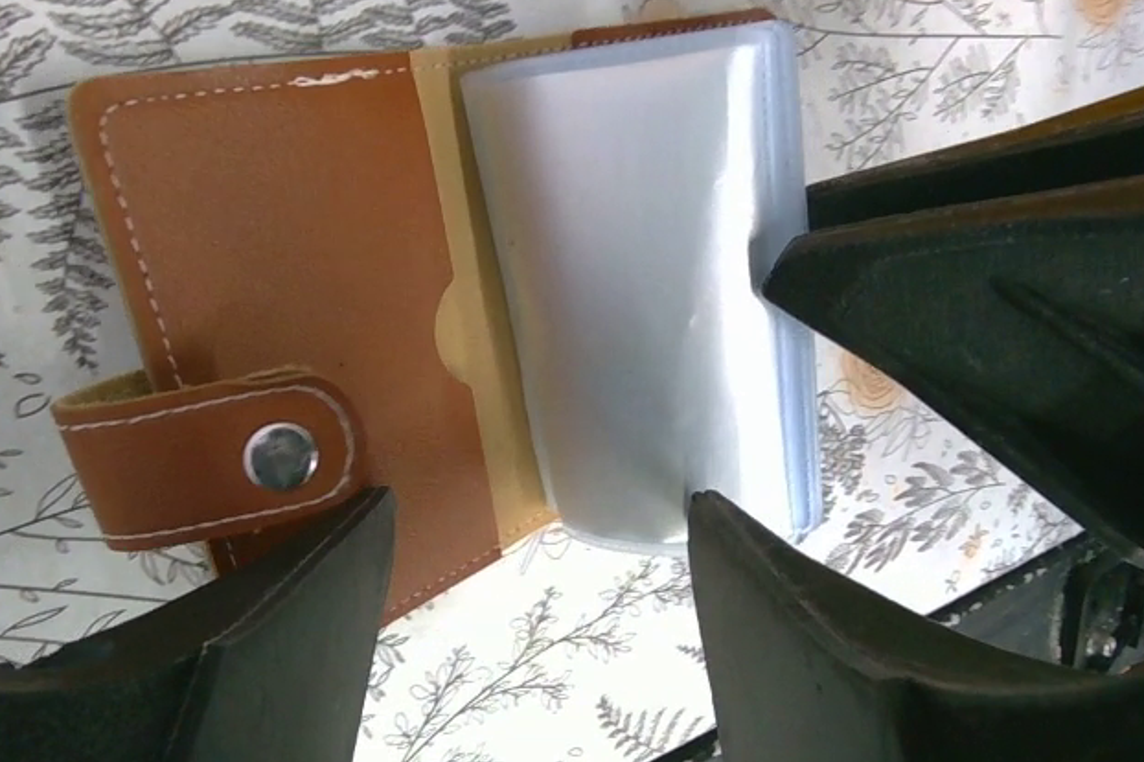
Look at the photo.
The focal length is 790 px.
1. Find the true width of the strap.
~2.1 centimeters
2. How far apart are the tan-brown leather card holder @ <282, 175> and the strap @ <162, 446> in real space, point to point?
~4.6 centimeters
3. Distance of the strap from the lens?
~10.4 centimeters
